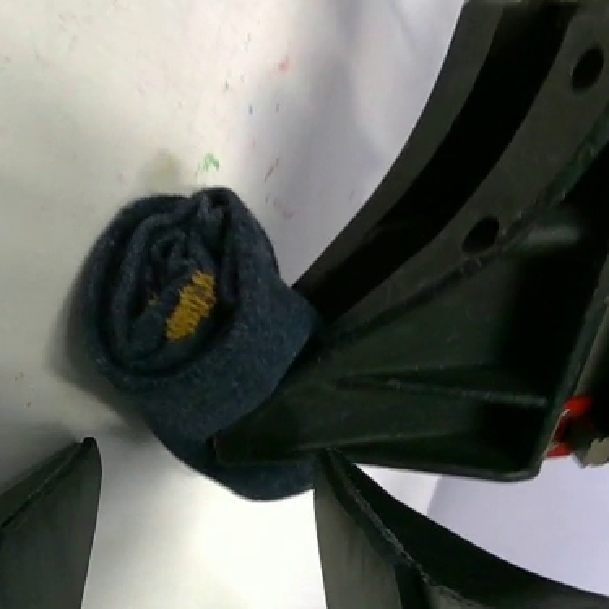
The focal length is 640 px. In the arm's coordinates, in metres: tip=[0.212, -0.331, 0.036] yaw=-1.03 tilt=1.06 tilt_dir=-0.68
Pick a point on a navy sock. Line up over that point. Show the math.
Navy sock: at (185, 322)
Where the gripper would land: (154, 437)
Gap right in the image ≈ -0.006 m (as if seen from straight overhead; perspective puts the point's pixel right of the landing spot)
Gap up in the image ≈ 0.039 m
Image right, in the arm's axes = (cos(yaw), sin(yaw)) = (cos(-1.03), sin(-1.03)) = (0.515, -0.857)
Image up, in the arm's axes = (-sin(yaw), cos(yaw)) = (0.857, 0.515)
Move = gap right × image right + gap up × image up = -0.006 × (0.515, -0.857) + 0.039 × (0.857, 0.515) = (0.030, 0.025) m
Target = tip + move = (0.212, -0.331) + (0.030, 0.025) = (0.242, -0.306) m
Distance to move = √(0.030² + 0.025²) = 0.039 m
Lined up before the move (within 0.02 m)? 0.039 ≥ 0.02, so no
